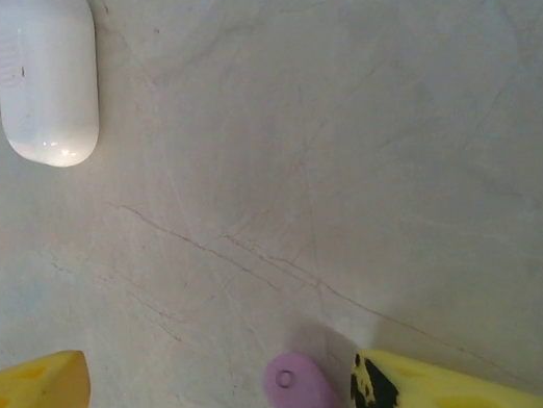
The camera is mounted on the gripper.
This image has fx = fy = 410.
Which side of the shut white case near column 46, row 71 do I nudge, left or right, so it ends up farther from the middle of the image? Return JSON. Answer: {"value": "right"}
If the shut white case near column 46, row 71 were pushed sideways toward the image's middle, would it go left or right? Return JSON. Answer: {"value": "right"}
